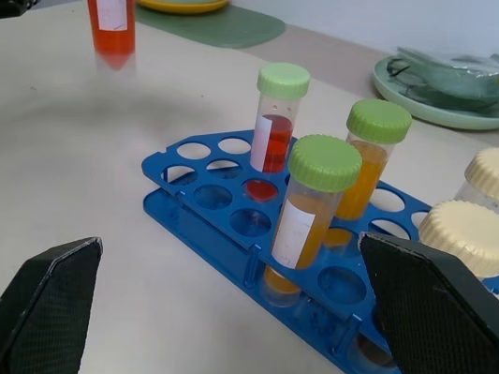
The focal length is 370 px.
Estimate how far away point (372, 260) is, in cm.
9.5
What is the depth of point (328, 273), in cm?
22.6
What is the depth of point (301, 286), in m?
0.215
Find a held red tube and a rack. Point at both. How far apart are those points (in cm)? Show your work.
Held red tube: at (112, 33), depth ≈ 23.9 cm
Rack: at (222, 219), depth ≈ 24.9 cm
Difference in the image plane ≈ 14.1 cm
Depth difference = 24.9 - 23.9 = 1.0 cm
Distance = √(difference in the image plane² + depth difference²) = √(14.1² + 1.0²) = 14.1 cm
